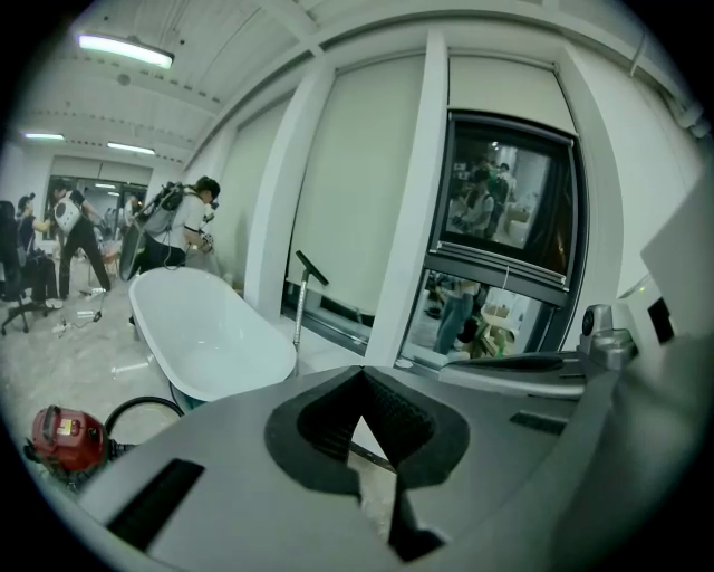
Query: What's the distance to the point at (256, 196) from the camera position? Report lengths in cm. Just the number.
Result: 138.4
Query: Checking: how far is the point at (463, 181) from my camera right now? Report lengths in cm. Just the number.
Result: 67.1
Query: What's farther from the viewpoint: the point at (230, 191) or the point at (289, 242)?
Result: point at (230, 191)
Query: Please tell me the depth of the point at (260, 169) as seen from the camera. Report lengths in cm. Just the number.
Result: 135.3
